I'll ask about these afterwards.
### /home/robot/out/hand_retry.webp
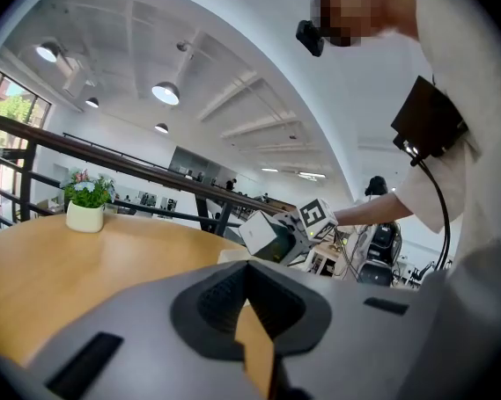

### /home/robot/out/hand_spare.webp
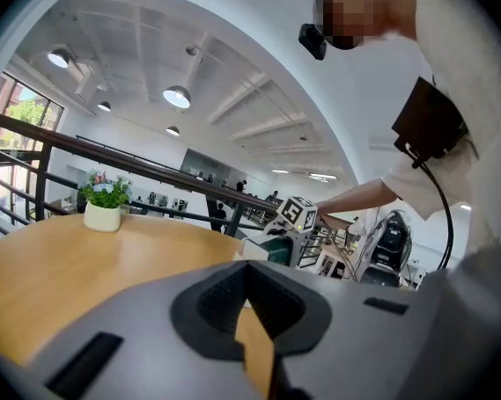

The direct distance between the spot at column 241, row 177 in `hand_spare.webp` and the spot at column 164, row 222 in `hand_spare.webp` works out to 5.58 meters.
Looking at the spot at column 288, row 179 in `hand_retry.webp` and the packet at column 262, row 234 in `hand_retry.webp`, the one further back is the spot at column 288, row 179 in `hand_retry.webp`.
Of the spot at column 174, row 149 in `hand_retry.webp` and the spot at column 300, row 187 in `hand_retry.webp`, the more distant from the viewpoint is the spot at column 300, row 187 in `hand_retry.webp`.
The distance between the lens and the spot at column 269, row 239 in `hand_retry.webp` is 0.23 meters.
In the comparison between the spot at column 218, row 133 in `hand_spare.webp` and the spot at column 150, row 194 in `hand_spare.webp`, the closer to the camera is the spot at column 150, row 194 in `hand_spare.webp`.
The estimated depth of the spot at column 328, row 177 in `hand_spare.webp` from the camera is 4.53 meters.
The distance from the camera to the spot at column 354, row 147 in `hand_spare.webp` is 1.85 meters.
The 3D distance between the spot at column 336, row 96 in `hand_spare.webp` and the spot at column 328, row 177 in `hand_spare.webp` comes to 3.70 meters.
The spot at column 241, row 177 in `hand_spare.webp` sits 6.01 meters from the camera.
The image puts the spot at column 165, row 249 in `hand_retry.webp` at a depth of 0.39 meters.
